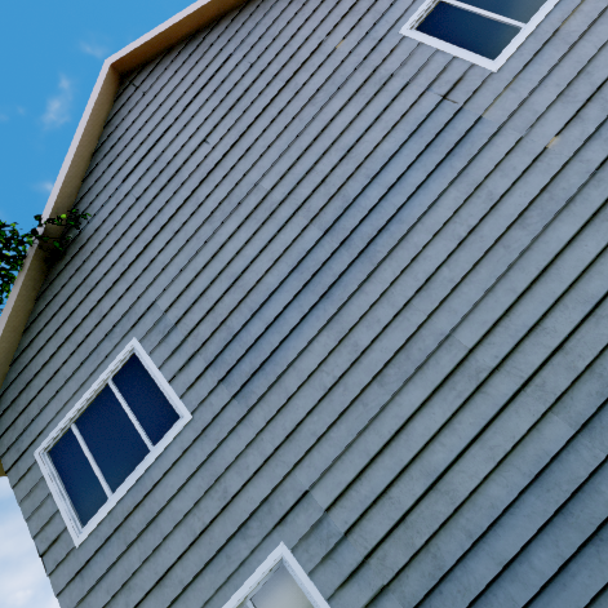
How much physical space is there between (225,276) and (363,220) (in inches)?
70.1

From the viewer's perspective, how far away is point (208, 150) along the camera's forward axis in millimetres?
5705

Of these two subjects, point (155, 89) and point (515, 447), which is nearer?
point (515, 447)

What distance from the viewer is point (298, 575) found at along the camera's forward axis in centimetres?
375

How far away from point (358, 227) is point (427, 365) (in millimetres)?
1665

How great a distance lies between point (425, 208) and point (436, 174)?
1.32ft

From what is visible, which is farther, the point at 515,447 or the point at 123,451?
the point at 123,451

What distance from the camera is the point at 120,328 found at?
5.43 m

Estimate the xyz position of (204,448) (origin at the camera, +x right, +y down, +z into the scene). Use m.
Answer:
(-1.07, 1.55, 4.47)

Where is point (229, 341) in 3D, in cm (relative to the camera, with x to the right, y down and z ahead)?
(-85, 43, 474)

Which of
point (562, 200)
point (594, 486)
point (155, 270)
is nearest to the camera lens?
point (594, 486)

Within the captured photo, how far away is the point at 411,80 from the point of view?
4.78 metres

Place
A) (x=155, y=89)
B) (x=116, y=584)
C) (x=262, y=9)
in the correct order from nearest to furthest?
(x=116, y=584) < (x=262, y=9) < (x=155, y=89)

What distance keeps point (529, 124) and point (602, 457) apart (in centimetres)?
312

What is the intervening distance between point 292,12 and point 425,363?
17.3 feet

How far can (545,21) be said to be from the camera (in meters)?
4.33

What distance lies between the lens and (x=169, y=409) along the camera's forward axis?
4853 millimetres

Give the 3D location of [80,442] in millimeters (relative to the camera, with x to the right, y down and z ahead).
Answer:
(-2767, 1711, 5193)

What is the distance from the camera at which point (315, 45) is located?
5.48 meters

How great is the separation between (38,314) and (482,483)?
614 cm

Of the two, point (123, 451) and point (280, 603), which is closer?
point (280, 603)

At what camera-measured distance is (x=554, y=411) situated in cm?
335

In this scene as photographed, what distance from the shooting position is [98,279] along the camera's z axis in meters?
5.82
